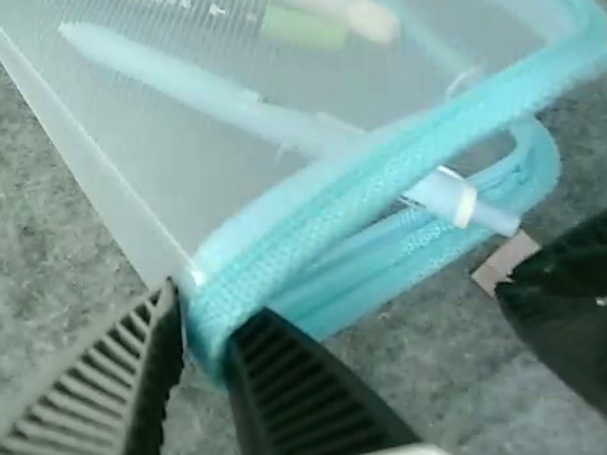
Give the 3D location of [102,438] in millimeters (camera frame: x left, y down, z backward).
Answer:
(28, 29, -81)

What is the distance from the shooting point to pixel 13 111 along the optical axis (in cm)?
17.9

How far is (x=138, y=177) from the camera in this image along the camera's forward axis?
16.7 centimetres

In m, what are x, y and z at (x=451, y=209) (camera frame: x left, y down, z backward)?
(-0.036, -0.004, -0.150)

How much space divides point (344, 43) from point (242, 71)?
1.37 inches

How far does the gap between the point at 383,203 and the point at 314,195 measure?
0.048 feet

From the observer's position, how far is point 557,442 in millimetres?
170

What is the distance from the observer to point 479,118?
128mm

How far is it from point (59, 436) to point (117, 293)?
86 millimetres

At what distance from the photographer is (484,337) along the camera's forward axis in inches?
6.83

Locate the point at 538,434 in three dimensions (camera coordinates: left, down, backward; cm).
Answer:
(-6.3, 5.6, -17.0)

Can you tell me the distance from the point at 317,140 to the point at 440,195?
0.150 feet

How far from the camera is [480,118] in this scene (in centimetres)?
12.8

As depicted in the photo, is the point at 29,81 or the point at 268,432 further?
the point at 29,81

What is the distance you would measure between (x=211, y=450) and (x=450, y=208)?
87 millimetres

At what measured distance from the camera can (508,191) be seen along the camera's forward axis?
0.541ft

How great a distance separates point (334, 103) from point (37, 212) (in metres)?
0.096

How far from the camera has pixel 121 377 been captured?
94 millimetres

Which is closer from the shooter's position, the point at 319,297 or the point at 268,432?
the point at 268,432

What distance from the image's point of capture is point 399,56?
0.192 m

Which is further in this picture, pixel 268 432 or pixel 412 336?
pixel 412 336
